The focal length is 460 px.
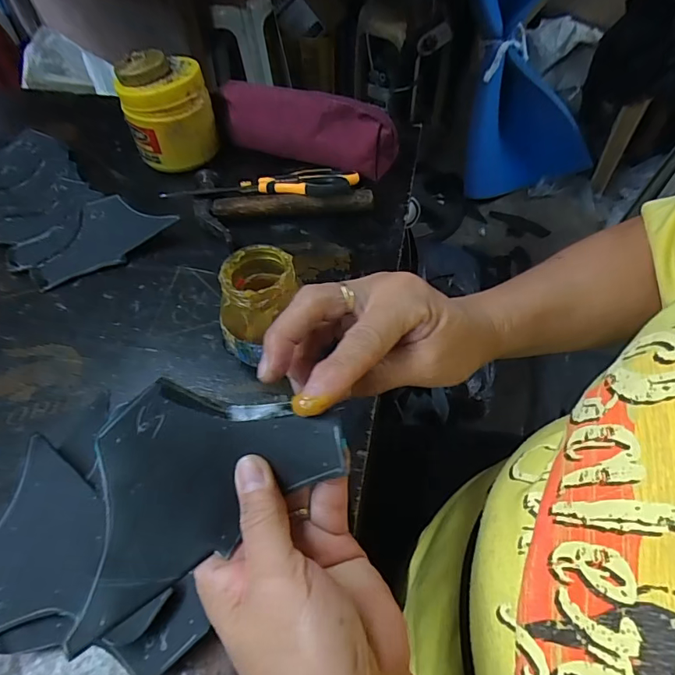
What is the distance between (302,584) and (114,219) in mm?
421

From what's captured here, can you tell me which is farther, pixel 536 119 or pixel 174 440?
pixel 536 119

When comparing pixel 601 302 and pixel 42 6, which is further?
pixel 42 6

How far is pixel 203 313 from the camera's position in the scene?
41.1 cm

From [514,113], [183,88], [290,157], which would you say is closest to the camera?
[183,88]

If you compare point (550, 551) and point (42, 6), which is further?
point (42, 6)

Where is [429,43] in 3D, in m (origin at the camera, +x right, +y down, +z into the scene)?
(0.227, -0.723, 1.119)

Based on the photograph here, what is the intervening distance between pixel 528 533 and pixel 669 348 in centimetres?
11.4

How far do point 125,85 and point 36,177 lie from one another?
0.15 m

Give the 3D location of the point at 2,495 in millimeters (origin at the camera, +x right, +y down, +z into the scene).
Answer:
(-235, 111, 319)

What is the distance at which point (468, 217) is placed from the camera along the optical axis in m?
1.52

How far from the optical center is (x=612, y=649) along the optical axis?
154 mm

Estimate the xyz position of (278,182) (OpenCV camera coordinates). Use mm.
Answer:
(-62, -163, 478)

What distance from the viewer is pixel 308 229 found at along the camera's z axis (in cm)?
47.1

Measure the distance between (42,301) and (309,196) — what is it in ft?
0.90

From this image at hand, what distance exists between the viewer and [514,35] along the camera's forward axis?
130.6cm

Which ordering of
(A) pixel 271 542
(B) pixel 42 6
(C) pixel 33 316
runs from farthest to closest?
1. (B) pixel 42 6
2. (C) pixel 33 316
3. (A) pixel 271 542

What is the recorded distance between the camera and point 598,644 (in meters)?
0.16

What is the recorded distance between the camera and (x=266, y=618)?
0.557ft

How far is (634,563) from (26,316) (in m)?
0.48

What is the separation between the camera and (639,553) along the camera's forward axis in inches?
6.47

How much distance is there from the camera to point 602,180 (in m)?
1.50

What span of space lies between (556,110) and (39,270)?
1563 mm
